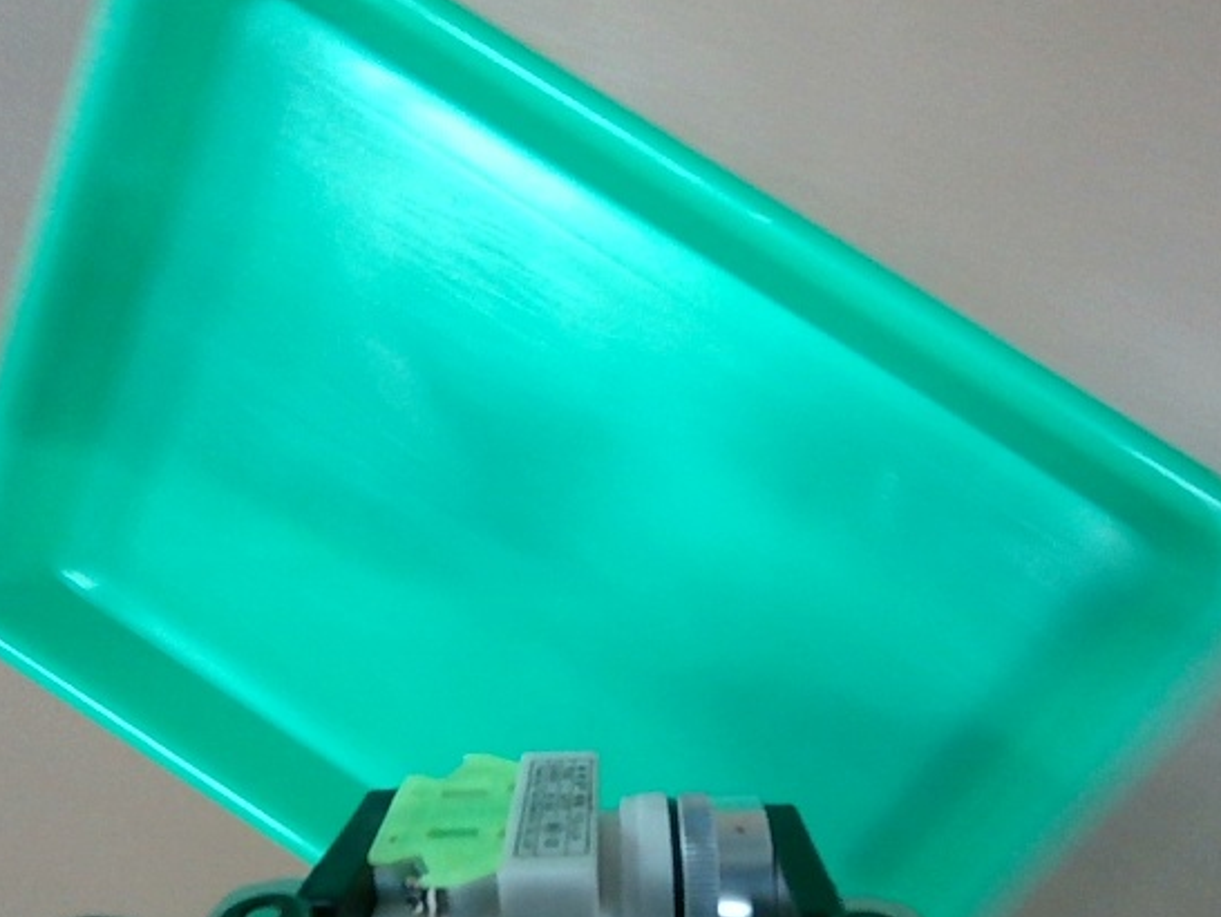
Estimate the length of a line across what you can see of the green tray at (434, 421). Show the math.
Real span ≈ 33.2 cm
Opposite edges: (42, 224), (1057, 849)
Span in the image = √((1057 − 42)² + (849 − 224)²) = 1192 px
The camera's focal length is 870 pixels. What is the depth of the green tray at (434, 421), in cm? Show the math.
Depth = focal length × real span / span in the image = 870 × 33.2 / 1192 = 24.2 cm
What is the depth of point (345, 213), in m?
0.25
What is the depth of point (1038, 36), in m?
0.20
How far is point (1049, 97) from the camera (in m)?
0.21
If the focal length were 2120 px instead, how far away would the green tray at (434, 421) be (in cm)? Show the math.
Depth = focal length × real span / span in the image = 2120 × 33.2 / 1192 = 59.0 cm
